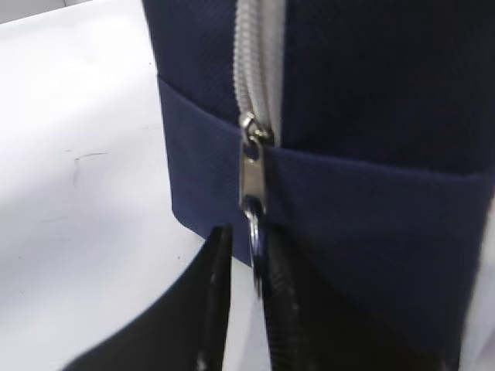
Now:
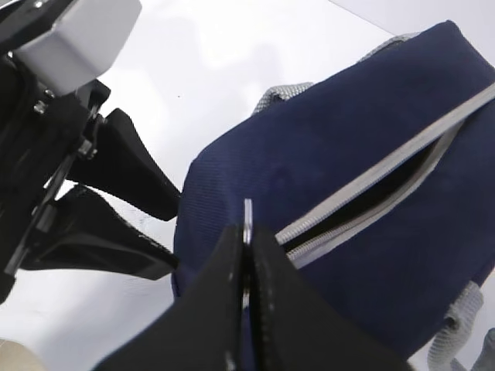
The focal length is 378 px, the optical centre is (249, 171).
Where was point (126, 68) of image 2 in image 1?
[94, 52]
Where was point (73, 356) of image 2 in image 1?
out of view
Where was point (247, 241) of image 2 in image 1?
on the gripper
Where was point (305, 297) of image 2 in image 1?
on the gripper
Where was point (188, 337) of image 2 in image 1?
on the gripper
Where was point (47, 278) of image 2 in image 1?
out of view
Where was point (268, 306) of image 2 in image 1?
on the gripper
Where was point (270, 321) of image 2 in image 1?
on the gripper
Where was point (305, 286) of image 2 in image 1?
on the gripper
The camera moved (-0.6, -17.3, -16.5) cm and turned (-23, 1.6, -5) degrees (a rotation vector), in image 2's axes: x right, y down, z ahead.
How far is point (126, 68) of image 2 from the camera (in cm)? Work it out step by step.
Same point in image 1: (94, 52)
Lens distortion: small
With the camera's turn undone = (94, 52) rotated by (23, -1.6, 5) degrees = (60, -175)
Shift in y = -175 − 68 = -243 px
Pixels from centre = -175 − 171 = -346 px
Depth = (focal length × move down − pixels from centre × move ahead) ÷ shift = (378 × (-17.3) − (-346) × (-16.5)) ÷ (-243) = (-6539.4 − 5709) ÷ (-243) = -12248.4 ÷ (-243) = 50.4 cm
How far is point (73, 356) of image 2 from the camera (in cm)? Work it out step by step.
Same point in image 1: out of view, so can't triangulate
Depth ≈ 34.2 cm
